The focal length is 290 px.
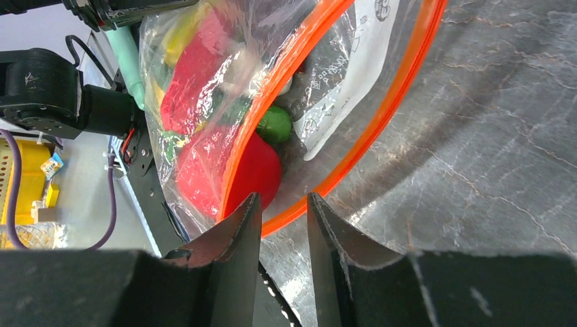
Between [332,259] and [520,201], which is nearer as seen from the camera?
[332,259]

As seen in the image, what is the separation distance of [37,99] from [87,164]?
10.47 inches

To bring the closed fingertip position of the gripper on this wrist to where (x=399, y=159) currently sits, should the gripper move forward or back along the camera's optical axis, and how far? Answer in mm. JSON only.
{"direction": "forward", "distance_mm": 41}

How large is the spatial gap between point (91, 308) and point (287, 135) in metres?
0.219

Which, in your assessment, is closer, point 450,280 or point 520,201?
point 450,280

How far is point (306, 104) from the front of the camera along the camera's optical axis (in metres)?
0.240

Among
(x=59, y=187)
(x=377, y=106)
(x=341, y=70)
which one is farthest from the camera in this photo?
(x=59, y=187)

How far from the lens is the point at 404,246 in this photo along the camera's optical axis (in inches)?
7.23

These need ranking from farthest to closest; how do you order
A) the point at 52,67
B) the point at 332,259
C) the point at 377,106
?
the point at 52,67 > the point at 377,106 > the point at 332,259

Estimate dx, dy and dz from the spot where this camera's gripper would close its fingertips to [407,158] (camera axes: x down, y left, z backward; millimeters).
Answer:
(-21, -78, -37)

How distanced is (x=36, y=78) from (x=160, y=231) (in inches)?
8.41

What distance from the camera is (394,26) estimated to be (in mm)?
197

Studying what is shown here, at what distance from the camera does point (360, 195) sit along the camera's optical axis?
0.672 ft

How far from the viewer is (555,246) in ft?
0.460

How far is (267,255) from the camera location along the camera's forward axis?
0.832 ft

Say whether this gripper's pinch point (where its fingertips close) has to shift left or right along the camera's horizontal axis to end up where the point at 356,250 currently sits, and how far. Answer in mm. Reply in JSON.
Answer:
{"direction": "right", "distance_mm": 20}

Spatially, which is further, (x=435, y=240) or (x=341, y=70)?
(x=341, y=70)

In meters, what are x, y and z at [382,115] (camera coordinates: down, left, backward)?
(-0.029, -0.056, -0.173)

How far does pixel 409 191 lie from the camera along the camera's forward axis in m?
0.184

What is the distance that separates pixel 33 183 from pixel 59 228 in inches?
5.72

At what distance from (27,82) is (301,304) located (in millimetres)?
355

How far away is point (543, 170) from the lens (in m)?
0.145

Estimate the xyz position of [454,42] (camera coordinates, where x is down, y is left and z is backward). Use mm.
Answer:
(-73, -101, -175)

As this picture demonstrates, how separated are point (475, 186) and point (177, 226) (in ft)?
0.960

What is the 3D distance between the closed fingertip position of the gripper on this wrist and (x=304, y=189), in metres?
0.087

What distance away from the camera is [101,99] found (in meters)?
0.372

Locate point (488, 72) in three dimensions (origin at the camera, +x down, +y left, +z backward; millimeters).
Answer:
(-51, -113, -163)
